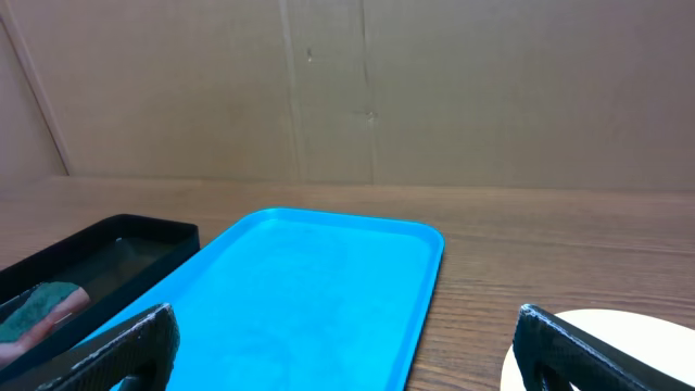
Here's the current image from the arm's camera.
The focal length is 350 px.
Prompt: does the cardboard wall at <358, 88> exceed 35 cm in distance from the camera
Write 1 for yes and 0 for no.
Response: 1

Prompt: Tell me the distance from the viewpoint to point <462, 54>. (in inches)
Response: ~20.7 in.

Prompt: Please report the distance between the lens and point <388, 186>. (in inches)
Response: ~25.1 in.

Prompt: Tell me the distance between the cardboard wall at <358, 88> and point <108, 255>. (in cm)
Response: ~46.1 cm.

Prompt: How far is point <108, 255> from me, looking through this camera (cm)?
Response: ~50.3 cm.

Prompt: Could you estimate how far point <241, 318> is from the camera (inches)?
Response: ~14.2 in.

